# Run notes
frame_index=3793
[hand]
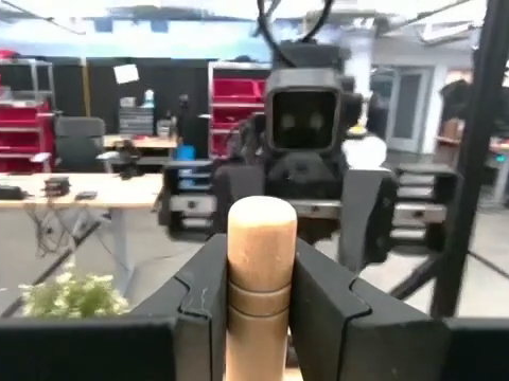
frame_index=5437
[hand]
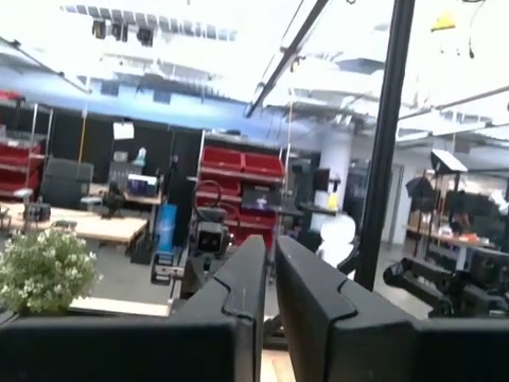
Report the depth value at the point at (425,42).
362.5 cm
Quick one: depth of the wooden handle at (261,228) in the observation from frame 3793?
8.0 cm
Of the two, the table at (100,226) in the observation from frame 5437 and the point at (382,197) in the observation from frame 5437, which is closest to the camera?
the point at (382,197) in the observation from frame 5437
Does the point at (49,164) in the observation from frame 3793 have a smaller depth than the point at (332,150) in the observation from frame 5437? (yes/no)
yes
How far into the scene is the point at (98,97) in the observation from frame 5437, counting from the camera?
486.2 cm
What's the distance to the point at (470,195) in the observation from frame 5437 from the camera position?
510.3 cm
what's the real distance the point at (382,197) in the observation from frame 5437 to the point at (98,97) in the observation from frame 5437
500.3 cm
